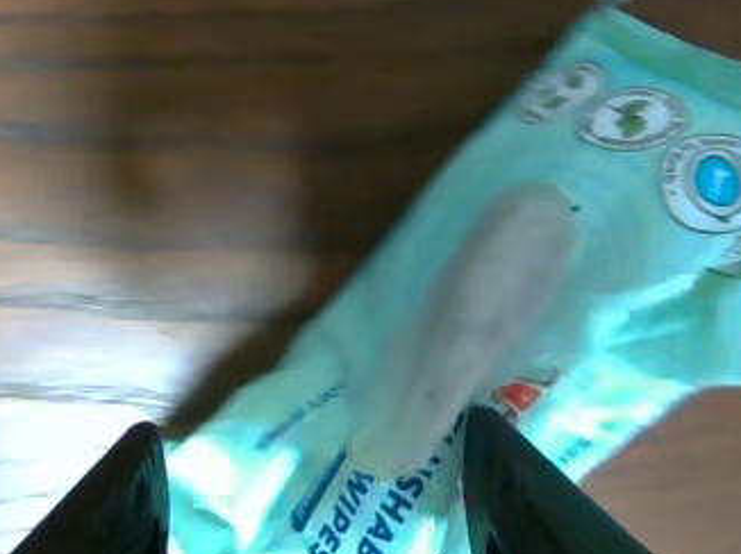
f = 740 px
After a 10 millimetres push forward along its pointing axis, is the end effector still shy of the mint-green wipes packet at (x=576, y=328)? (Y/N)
Y
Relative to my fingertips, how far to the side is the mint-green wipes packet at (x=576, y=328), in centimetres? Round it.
4 centimetres to the right
